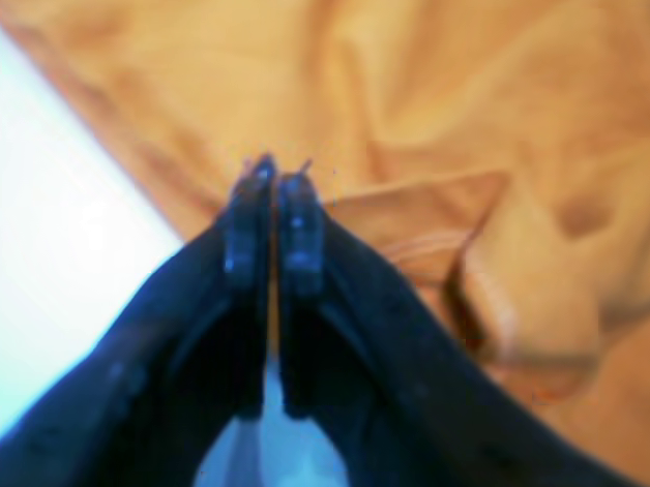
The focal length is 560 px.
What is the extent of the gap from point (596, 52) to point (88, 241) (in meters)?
0.15

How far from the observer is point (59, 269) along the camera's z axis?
0.14m

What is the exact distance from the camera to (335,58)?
15.6cm

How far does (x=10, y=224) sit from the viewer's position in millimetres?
133

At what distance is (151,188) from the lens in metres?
0.14

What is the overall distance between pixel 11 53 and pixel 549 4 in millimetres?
149

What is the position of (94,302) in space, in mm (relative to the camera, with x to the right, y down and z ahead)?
(-58, 15, 136)

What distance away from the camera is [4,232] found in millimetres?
133

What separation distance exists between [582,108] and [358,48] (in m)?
0.07

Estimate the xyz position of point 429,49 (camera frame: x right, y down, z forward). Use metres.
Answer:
(0.029, -0.055, 0.163)

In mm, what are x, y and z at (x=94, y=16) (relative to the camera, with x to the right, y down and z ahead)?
(-60, -59, 141)

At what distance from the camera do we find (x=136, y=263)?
5.46 inches

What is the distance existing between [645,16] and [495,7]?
44 mm

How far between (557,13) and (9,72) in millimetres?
152

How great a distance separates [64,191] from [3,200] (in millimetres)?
15

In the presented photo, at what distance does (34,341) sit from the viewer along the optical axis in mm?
133

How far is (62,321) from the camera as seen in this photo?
135 millimetres

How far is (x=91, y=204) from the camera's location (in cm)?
13.7
